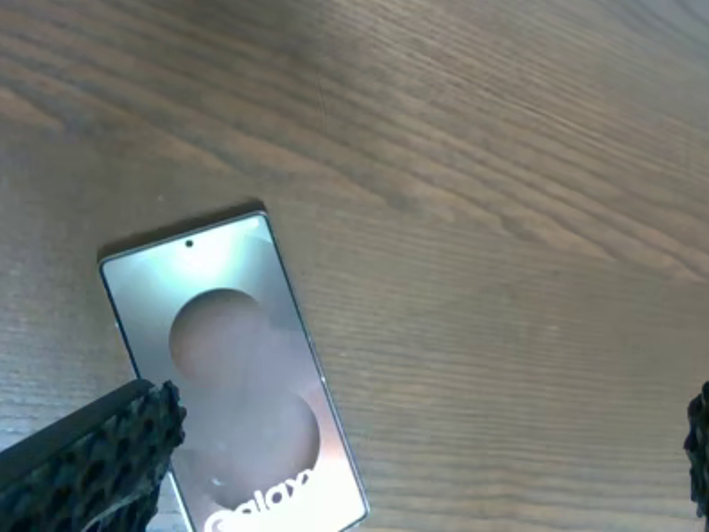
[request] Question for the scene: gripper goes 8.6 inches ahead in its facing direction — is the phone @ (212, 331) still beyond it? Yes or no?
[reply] no
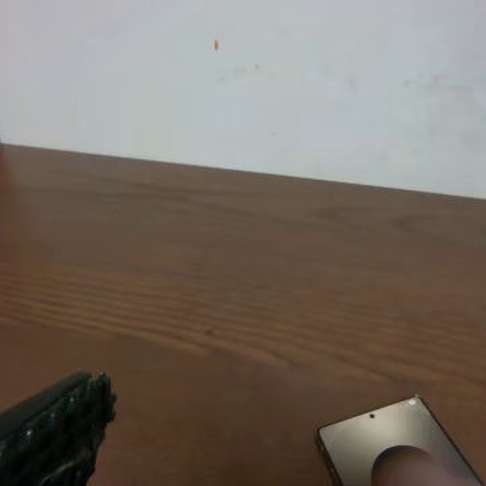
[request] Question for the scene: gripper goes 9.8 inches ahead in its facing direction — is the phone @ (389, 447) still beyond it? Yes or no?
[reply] no
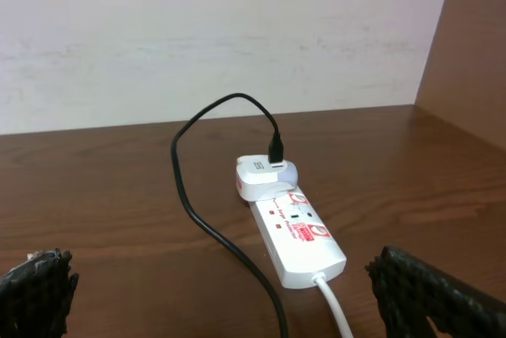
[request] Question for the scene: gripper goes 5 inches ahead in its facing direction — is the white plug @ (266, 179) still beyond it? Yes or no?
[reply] yes
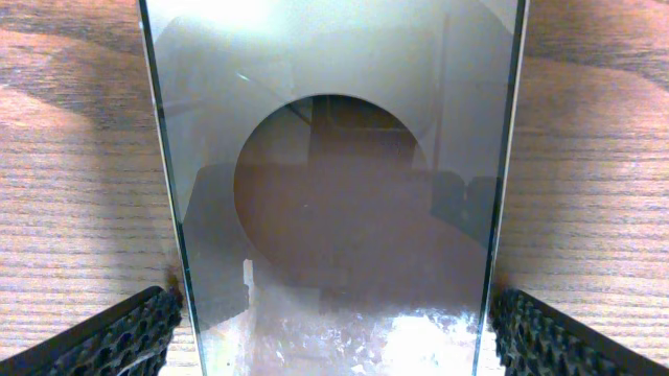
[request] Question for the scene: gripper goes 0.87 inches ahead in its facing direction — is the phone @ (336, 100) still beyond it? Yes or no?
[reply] no
